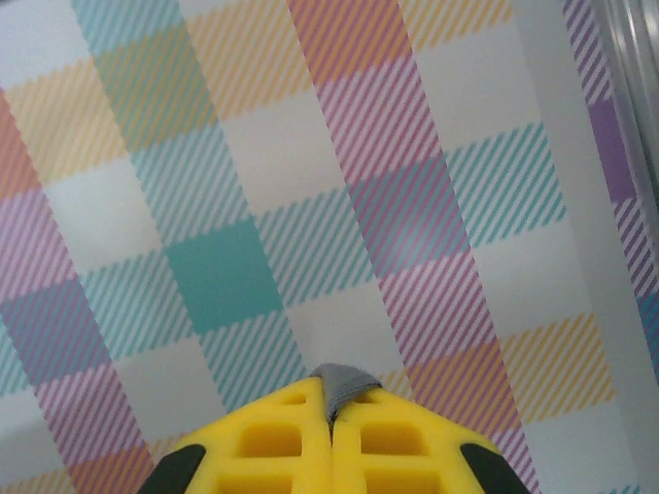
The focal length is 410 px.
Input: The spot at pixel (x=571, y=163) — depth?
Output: 34.5 cm
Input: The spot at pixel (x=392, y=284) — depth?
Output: 36.3 cm
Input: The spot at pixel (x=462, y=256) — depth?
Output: 35.8 cm
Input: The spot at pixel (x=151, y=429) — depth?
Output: 38.9 cm
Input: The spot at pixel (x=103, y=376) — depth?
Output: 38.3 cm
